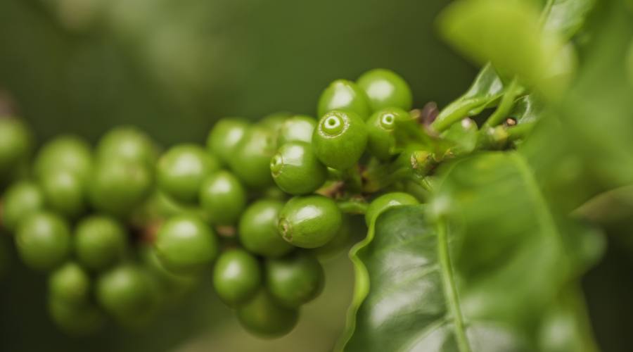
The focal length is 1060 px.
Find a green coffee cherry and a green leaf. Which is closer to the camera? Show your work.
Green coffee cherry: at (186, 244), depth ≈ 23.1 cm
Green leaf: at (472, 98), depth ≈ 20.4 cm
Depths: 20.4 < 23.1
Closer: green leaf
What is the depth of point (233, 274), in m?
0.224
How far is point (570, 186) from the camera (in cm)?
16.6
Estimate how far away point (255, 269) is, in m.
0.227
